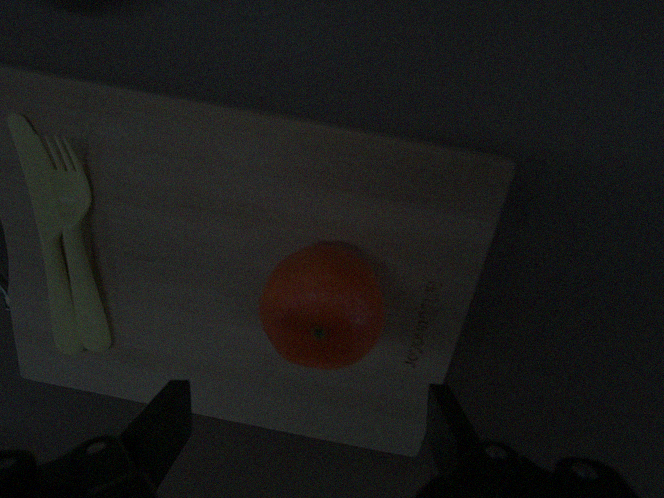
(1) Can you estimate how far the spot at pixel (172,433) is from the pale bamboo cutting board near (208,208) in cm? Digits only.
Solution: 15.4
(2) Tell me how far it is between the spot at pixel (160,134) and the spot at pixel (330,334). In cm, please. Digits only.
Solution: 15.8
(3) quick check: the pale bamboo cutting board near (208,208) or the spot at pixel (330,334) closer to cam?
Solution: spot at pixel (330,334)
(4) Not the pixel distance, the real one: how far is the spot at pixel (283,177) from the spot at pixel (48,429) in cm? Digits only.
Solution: 32.2
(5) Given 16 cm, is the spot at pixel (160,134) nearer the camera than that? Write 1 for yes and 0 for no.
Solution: 0
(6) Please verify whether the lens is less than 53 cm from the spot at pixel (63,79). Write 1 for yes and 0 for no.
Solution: 1
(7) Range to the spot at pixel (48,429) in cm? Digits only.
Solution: 35.6
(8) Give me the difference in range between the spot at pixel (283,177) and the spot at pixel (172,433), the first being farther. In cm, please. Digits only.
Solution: 11.2
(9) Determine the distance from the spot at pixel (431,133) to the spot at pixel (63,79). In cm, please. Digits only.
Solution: 22.2
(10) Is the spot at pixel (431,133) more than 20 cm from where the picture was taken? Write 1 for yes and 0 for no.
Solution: 1
